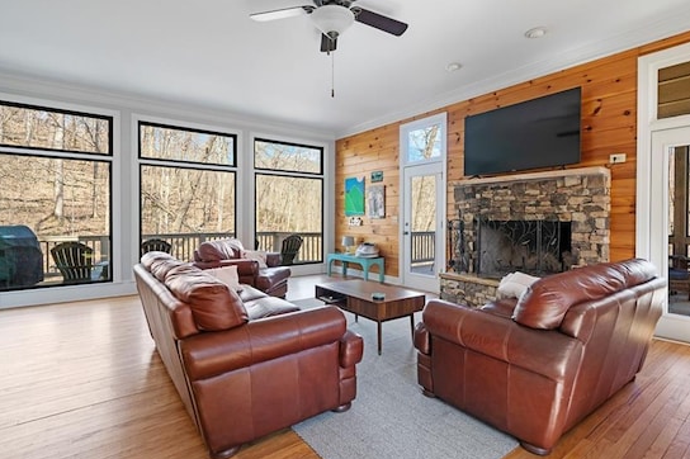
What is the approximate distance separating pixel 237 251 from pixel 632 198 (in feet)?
15.8

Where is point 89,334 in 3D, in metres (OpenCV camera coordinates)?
(-2.62, 1.07, 3.90)

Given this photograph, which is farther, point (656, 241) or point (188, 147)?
point (188, 147)

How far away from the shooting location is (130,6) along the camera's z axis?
3.27 metres

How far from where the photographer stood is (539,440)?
5.78 feet

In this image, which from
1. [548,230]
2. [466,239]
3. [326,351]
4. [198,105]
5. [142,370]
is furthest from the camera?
[198,105]

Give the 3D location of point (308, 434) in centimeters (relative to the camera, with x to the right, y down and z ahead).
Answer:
(-20, 115, 206)

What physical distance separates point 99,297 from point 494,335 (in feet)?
18.6

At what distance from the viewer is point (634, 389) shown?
243 centimetres

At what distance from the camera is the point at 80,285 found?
541 cm

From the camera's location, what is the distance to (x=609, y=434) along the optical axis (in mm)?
1952

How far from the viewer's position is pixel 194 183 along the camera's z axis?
6.38 m

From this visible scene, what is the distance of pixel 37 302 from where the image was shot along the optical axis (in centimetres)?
514

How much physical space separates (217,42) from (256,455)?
3.82 m

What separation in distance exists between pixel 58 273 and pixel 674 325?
7.46 metres

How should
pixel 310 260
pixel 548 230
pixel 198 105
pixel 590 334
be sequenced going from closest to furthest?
pixel 590 334 < pixel 548 230 < pixel 198 105 < pixel 310 260

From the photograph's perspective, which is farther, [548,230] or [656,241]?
[548,230]

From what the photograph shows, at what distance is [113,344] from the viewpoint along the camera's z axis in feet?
11.8

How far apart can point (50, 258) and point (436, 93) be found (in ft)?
19.6

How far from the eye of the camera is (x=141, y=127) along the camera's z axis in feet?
19.3

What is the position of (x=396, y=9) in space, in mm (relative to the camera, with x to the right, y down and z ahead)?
(462, -1950, 3195)

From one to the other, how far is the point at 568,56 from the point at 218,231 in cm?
584

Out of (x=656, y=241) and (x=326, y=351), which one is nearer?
(x=326, y=351)
